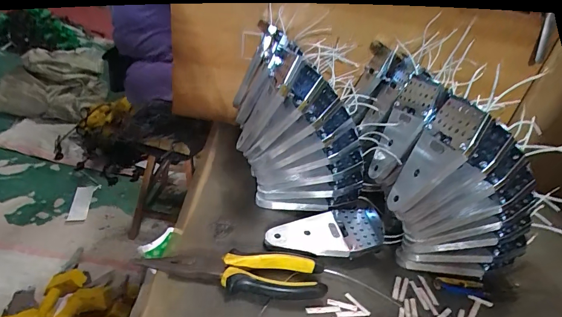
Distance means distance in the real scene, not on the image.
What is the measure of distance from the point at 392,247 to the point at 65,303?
1.002m

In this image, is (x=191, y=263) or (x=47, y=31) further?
(x=47, y=31)

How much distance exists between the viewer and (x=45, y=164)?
5.020 feet

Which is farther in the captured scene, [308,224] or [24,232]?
[24,232]

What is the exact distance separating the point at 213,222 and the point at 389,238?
0.213m

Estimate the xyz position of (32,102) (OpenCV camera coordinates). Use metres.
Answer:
(-1.249, -0.281, 1.718)

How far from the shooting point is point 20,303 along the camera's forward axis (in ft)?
3.369

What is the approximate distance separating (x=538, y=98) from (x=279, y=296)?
568mm

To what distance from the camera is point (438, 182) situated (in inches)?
13.78

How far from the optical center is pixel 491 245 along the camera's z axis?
0.385 m

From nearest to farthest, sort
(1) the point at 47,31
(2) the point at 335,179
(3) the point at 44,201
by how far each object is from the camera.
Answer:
(2) the point at 335,179 → (3) the point at 44,201 → (1) the point at 47,31

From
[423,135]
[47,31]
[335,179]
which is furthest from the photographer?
[47,31]

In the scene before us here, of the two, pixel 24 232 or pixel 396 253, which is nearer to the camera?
pixel 396 253

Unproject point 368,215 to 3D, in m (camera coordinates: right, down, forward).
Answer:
(0.112, 0.073, 0.436)

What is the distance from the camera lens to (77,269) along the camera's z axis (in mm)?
1096

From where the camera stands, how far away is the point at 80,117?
1.765 m

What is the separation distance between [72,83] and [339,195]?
183.8 centimetres

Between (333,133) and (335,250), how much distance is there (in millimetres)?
136

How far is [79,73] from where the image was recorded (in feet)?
5.881

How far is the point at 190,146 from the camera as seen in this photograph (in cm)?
99.7

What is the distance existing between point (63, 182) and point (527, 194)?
1.622 metres

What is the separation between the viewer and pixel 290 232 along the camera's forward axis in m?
0.410

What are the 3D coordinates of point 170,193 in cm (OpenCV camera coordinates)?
(-54.9, 17.6, 169.8)
